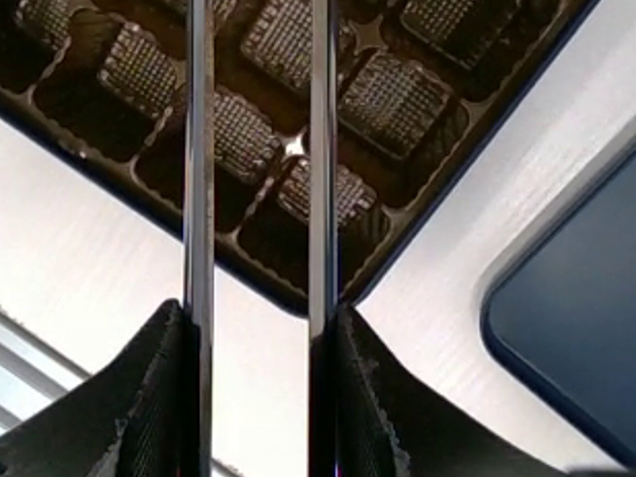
The picture puts the spot at pixel column 299, row 151 at a depth of 28.3 cm.
The vector from the spot at pixel column 23, row 387 to the spot at pixel column 542, row 412 has a length of 23.1 cm.
The spot at pixel column 445, row 184 has a depth from the camera of 25.7 cm.
The spot at pixel column 379, row 241 appears at a camera distance of 26.9 cm.
Of the spot at pixel column 381, row 473 and the spot at pixel column 490, row 42, the camera is closer to the spot at pixel column 381, row 473.
The camera's distance to the spot at pixel column 542, row 412 comes out to 33.6 cm.
Seen from the camera, the spot at pixel column 23, row 387 lies at a depth of 36.9 cm.
